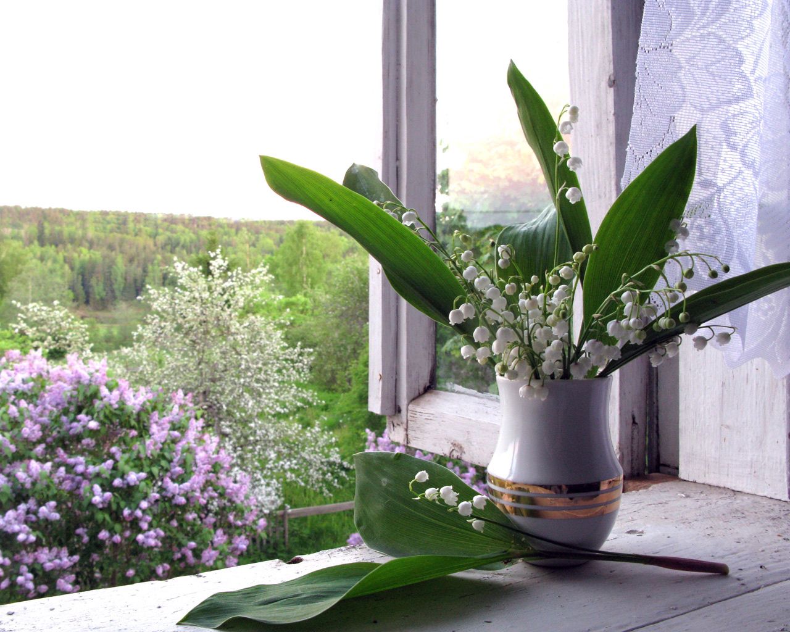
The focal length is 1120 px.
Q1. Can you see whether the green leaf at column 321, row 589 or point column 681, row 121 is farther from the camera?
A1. The farther one is point column 681, row 121.

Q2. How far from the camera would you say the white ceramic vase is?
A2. 67.6 centimetres, roughly.

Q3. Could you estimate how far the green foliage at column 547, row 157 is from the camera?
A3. It's about 71.1 centimetres away.

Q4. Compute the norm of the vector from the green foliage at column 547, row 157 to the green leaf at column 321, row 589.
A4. Around 30.1 centimetres.

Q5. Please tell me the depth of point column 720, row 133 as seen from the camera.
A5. About 72.1 centimetres.

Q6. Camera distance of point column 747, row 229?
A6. About 70.9 centimetres from the camera.

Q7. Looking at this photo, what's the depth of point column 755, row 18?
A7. Looks like 71.2 centimetres.

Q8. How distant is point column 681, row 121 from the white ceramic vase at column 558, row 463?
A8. Looks like 24.1 centimetres.

